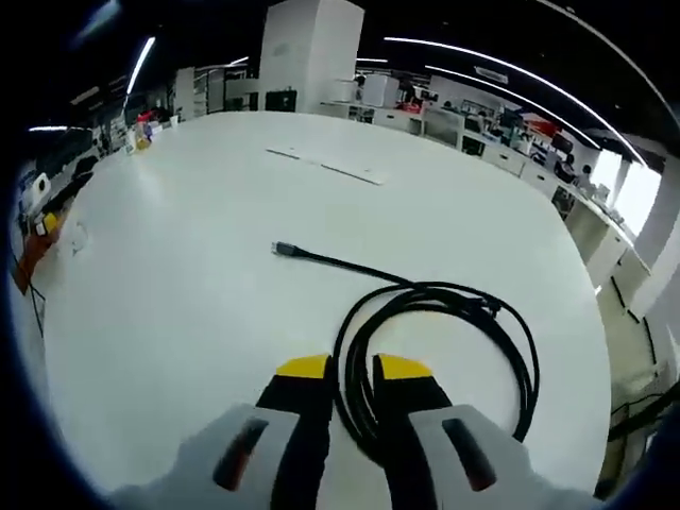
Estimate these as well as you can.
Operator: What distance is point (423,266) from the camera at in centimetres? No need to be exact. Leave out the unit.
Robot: 22
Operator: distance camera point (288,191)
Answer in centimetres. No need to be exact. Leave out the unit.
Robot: 30
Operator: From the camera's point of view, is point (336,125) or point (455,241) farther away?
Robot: point (336,125)
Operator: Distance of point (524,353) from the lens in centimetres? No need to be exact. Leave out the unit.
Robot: 15
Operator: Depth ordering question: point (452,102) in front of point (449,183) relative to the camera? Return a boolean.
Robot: False
